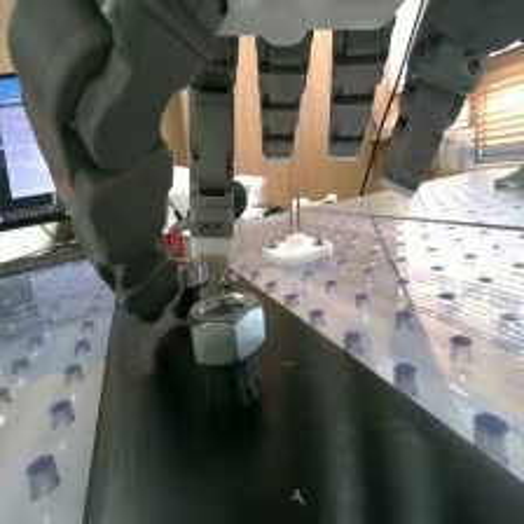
Q1. What gripper opening do I need for the nut at (225, 328), in inches? Number only.
A1. 0.7

Q2. What's the depth to the nut at (225, 328), in inches? Number only.
A2. 3.0

